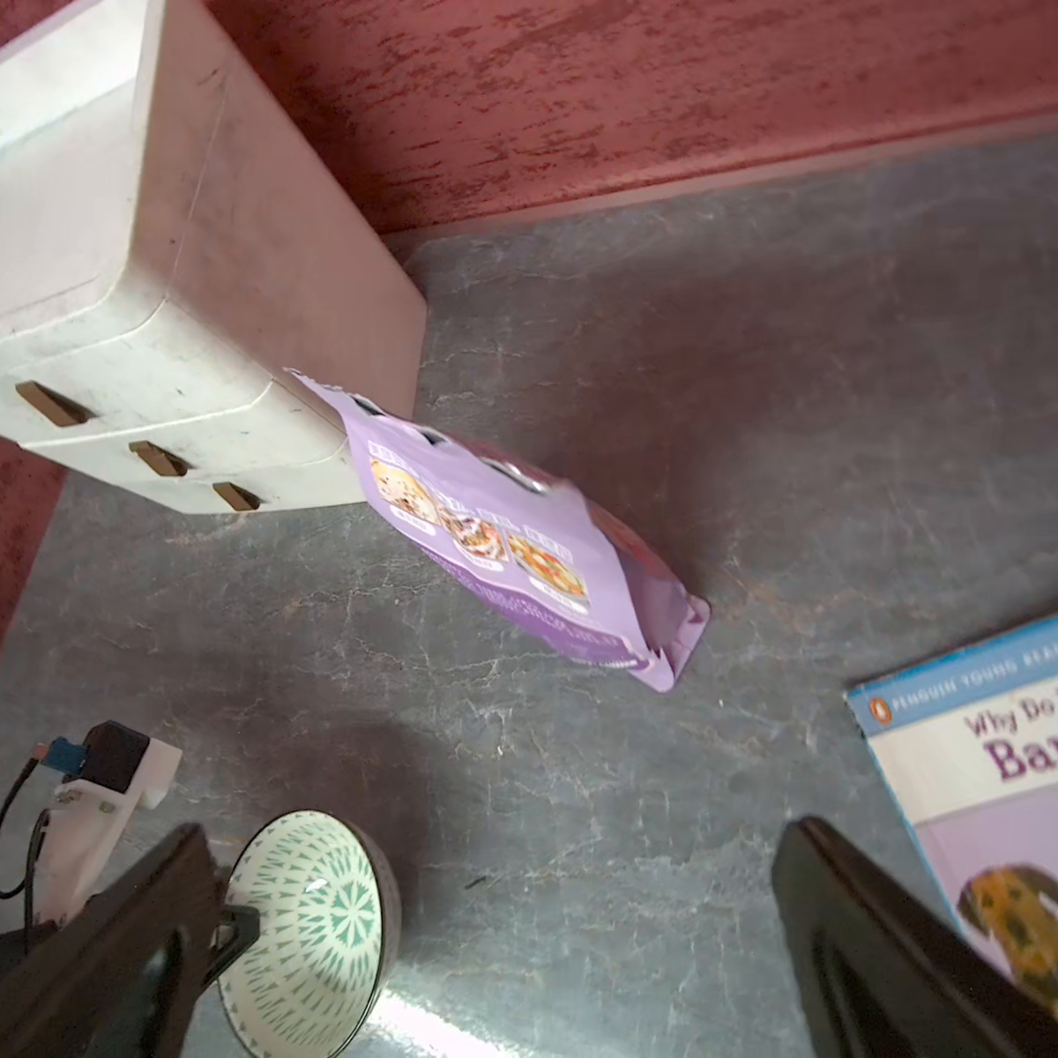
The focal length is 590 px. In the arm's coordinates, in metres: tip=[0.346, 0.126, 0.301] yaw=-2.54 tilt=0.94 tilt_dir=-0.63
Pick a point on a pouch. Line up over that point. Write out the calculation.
Pouch: at (524, 550)
Spot straight below the gripper: (703, 810)
Gap right in the picture ≈ -0.044 m
Gap up in the picture ≈ 0.098 m
Picture right, in the arm's axes = (cos(yaw), sin(yaw)) = (cos(-2.54), sin(-2.54)) = (-0.824, -0.566)
Picture up, in the arm's axes = (-sin(yaw), cos(yaw)) = (0.566, -0.824)
Move = gap right × picture right + gap up × picture up = -0.044 × (-0.824, -0.566) + 0.098 × (0.566, -0.824) = (0.092, -0.056) m
Goal = tip + move = (0.346, 0.126) + (0.092, -0.056) = (0.438, 0.070) m
Length of the move = √(0.092² + (-0.056)²) = 0.108 m
Lined up before moving (within 0.02 m)? 0.108 ≥ 0.02, so no
